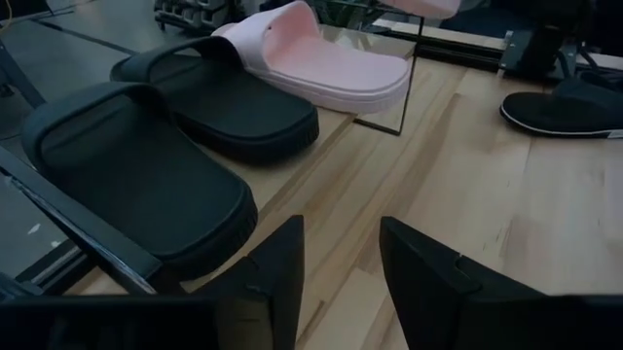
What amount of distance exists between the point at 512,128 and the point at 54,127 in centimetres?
57.7

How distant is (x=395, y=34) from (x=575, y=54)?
361mm

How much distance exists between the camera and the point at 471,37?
745 mm

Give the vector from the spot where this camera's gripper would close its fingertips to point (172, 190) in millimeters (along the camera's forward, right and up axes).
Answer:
(78, -94, 12)

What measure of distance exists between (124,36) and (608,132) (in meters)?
3.77

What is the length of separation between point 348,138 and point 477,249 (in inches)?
9.69

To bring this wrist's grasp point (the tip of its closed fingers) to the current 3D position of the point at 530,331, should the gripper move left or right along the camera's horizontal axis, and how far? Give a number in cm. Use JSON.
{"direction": "right", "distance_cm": 1.9}

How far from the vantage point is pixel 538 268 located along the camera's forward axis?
332 millimetres

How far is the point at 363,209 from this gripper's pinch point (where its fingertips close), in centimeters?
29.7

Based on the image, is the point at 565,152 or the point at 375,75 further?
the point at 565,152

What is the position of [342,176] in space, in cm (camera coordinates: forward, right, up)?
(44.5, 4.0, 0.2)

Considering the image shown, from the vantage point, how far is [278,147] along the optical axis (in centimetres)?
22.9

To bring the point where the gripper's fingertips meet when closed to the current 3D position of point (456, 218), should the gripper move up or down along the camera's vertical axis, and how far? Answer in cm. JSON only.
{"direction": "down", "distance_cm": 3.0}

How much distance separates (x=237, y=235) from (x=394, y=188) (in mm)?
292

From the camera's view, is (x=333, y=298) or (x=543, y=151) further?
(x=543, y=151)

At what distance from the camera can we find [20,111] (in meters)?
2.08

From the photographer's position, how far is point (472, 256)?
0.35m

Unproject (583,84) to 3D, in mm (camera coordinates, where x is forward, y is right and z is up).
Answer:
(469, 407, 142)

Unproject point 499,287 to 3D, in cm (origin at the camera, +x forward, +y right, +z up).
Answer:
(6.0, 3.6, -2.1)

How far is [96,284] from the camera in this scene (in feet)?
1.11

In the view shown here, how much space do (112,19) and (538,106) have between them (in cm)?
425.3

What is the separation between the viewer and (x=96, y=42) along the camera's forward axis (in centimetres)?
302.8

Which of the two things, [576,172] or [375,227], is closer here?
[375,227]

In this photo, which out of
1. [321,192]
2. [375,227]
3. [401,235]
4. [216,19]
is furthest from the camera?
[216,19]

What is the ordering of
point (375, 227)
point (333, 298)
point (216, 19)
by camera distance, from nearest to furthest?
point (333, 298), point (375, 227), point (216, 19)

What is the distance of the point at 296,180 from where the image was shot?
0.800 ft

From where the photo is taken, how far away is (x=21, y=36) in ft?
10.41
